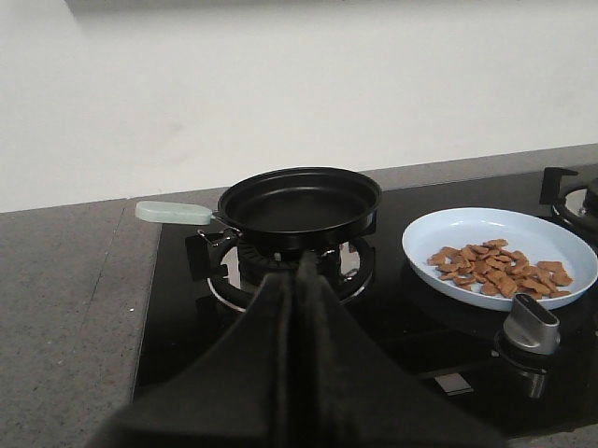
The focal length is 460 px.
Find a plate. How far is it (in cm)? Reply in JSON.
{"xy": [448, 230], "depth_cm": 54.1}
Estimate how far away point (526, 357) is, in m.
0.360
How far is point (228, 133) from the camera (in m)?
0.703
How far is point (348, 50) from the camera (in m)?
0.685
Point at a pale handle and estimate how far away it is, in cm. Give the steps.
Pixel: (173, 214)
Opposite edges: (134, 210), (213, 216)
Apparent size = √((213 - 134)² + (216 - 210)²) = 79 px
True size ≈ 6.5 cm
Distance from the camera = focal length · true size / apparent size = 460 · 6.5 / 79 = 37.8 cm
